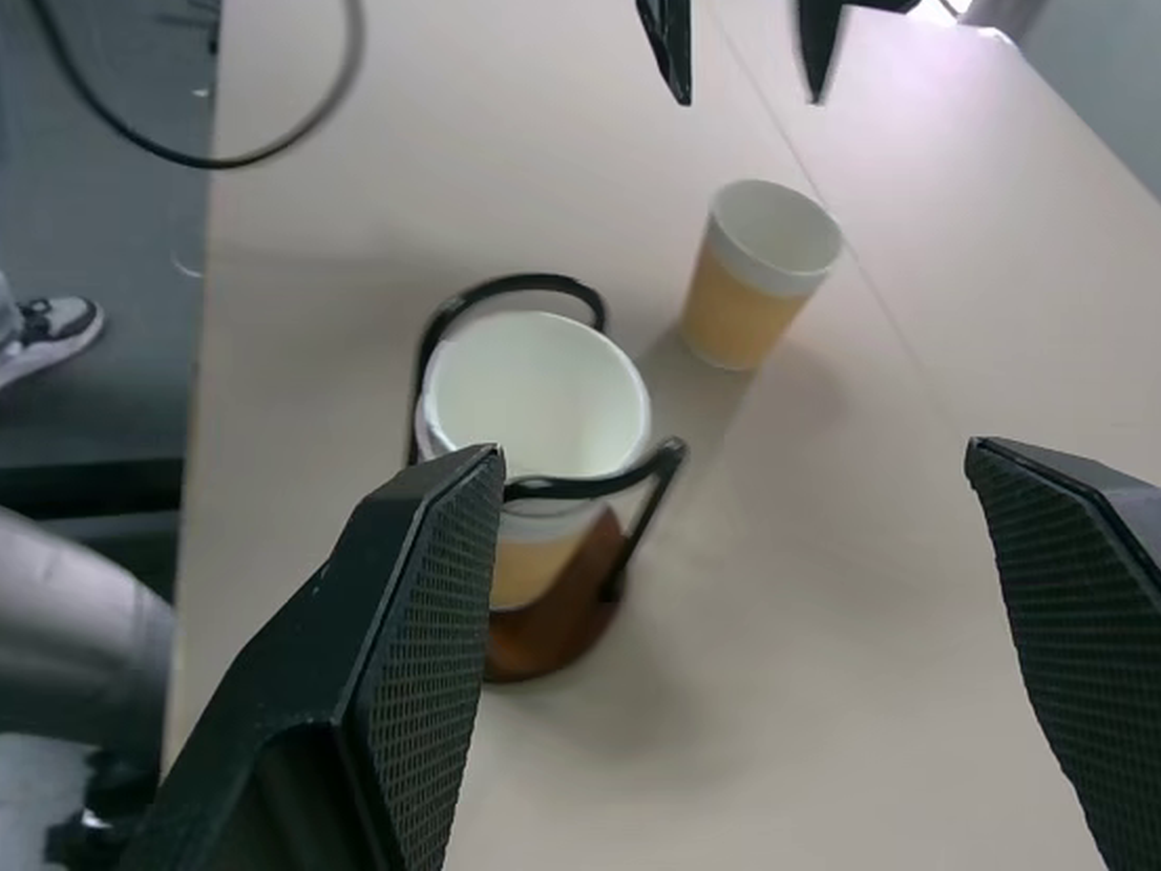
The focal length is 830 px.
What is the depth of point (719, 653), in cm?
34.7
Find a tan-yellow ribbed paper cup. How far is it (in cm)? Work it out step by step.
Position in the image: (767, 229)
Edges: (708, 362), (794, 191)
Span in pixels = √((794 - 708)² + (362 - 191)²) = 191 px
Real span ≈ 10.1 cm
Depth = focal length × real span / span in pixels = 830 × 10.1 / 191 = 43.9 cm
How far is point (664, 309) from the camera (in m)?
0.474
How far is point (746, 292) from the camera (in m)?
0.404
